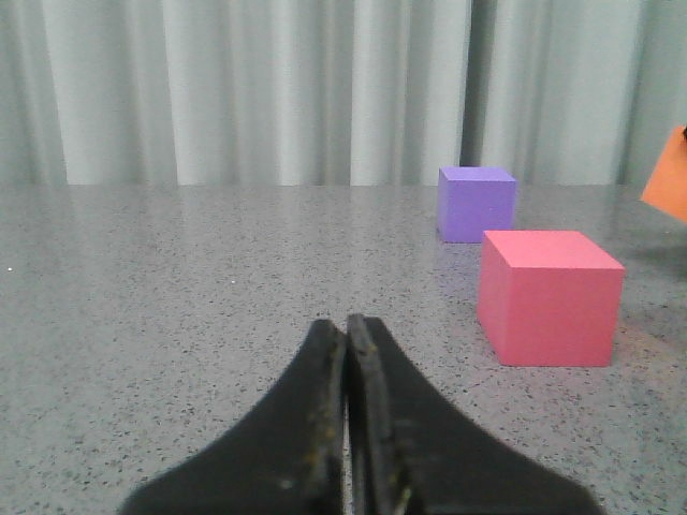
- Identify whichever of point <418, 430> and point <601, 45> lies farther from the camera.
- Point <601, 45>.
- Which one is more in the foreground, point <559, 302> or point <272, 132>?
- Point <559, 302>.
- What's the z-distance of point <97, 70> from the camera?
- 66.5 centimetres.
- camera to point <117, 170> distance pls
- 71.2 centimetres.
